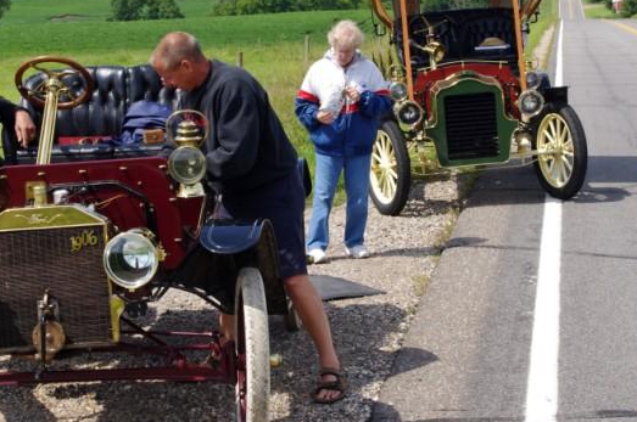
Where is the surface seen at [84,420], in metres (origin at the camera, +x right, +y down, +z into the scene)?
(-1.13, 1.01, 5.39)

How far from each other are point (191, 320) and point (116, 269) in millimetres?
2348

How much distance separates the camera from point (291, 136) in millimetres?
15720

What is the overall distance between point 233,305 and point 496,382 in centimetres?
136

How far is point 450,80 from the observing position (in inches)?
415

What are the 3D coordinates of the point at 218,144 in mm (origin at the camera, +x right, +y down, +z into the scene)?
(-482, -323, 5368)

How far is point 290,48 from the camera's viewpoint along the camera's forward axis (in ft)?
146

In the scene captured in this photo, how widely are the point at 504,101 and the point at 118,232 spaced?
6.68m

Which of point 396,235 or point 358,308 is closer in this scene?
point 358,308

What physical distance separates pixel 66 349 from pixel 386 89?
158 inches

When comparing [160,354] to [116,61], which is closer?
[160,354]

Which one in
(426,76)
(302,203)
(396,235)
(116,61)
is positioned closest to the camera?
(302,203)

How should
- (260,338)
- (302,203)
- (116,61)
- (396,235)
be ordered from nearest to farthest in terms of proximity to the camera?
(260,338) → (302,203) → (396,235) → (116,61)

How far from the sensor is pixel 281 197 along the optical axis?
5568 millimetres

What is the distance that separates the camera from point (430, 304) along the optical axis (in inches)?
278

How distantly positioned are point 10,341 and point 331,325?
7.73ft

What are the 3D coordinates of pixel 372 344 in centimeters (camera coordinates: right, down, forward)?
(30, 75, 634)

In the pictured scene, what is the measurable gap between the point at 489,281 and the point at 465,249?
38.6 inches

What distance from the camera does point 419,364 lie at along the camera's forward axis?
19.5 feet

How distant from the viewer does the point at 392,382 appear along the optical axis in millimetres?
5721

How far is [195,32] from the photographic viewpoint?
251 ft

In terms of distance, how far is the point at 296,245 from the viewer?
5595 millimetres
